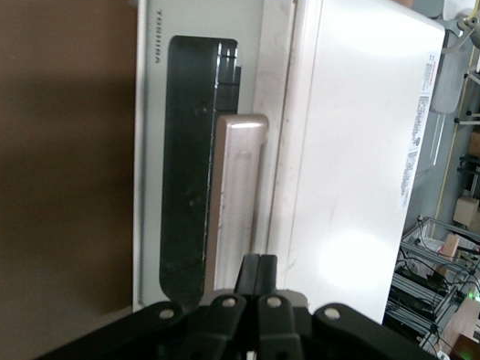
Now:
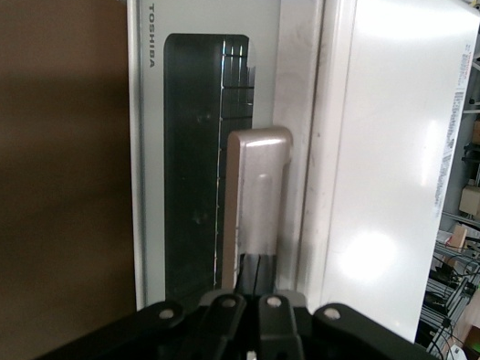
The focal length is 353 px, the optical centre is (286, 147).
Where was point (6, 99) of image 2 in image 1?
[32, 85]
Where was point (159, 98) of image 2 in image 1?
[162, 90]
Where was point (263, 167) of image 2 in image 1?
[244, 145]
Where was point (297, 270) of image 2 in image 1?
[269, 231]
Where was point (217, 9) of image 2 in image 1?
[214, 17]
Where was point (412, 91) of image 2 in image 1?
[374, 92]
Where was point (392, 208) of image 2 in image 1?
[356, 191]
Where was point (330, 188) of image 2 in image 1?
[297, 165]
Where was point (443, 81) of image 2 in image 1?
[405, 85]
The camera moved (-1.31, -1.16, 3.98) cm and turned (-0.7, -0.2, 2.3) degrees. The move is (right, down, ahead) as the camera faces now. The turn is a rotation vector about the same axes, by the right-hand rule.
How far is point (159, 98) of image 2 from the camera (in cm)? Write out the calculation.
Same point in image 1: (162, 90)
Lens distortion: small
With the camera's turn undone = (162, 90) rotated by (0.7, 0.2, -2.3) degrees = (161, 91)
Parallax in y = 91 − 98 = -7 px, too small to triangulate
Depth ≈ 24.9 cm
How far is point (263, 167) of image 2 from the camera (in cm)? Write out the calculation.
Same point in image 1: (244, 145)
Lens distortion: small
With the camera's turn undone = (244, 145) rotated by (0.7, 0.2, -2.3) degrees = (245, 142)
Parallax in y = 142 − 167 = -25 px
Pixels from centre = 142 − 147 = -5 px
Depth = (focal length × move down − pixels from centre × move ahead) / parallax = (353 × (-1.16) − (-5) × 3.98) / (-25) = (-409.48 − (-19.9)) / (-25) = -389.58 / (-25) = 15.6 cm
